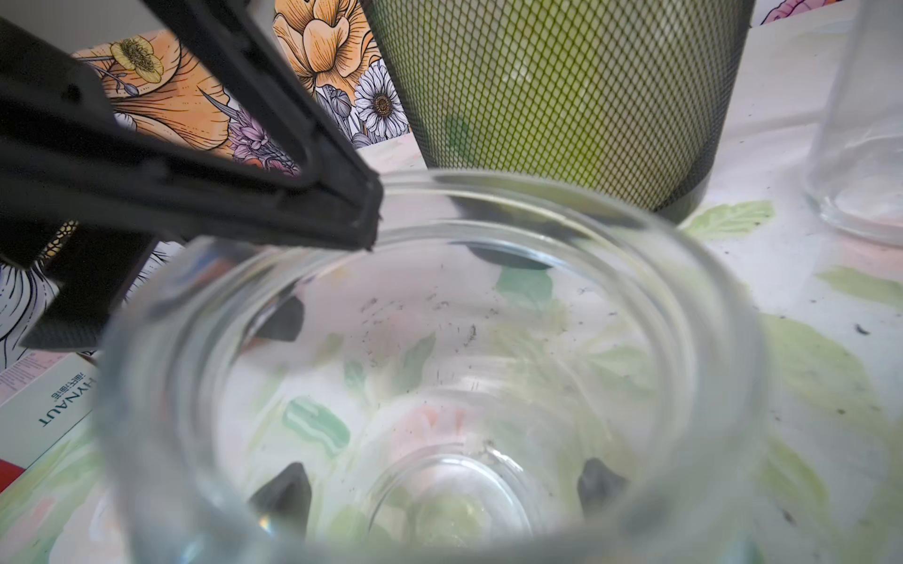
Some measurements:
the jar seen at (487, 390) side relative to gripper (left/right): right
